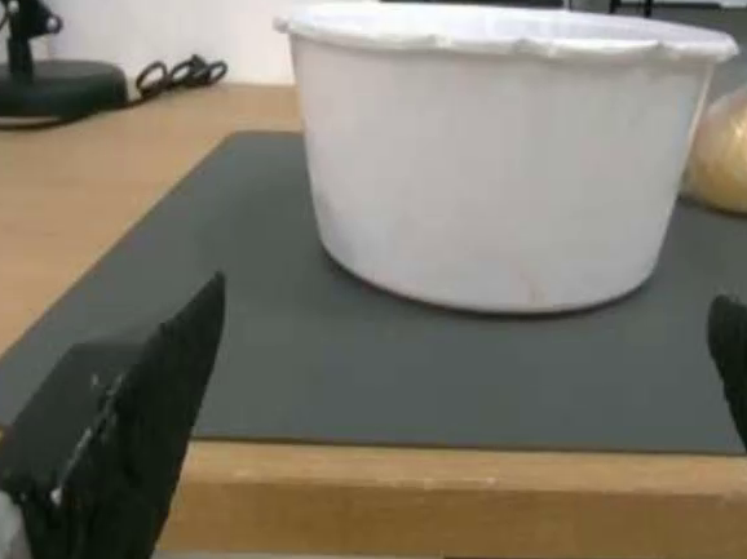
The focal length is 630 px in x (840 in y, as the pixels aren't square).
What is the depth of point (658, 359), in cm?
28.2
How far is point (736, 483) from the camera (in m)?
0.226
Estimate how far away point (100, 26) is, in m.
0.800
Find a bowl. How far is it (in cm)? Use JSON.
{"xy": [508, 159], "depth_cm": 25.8}
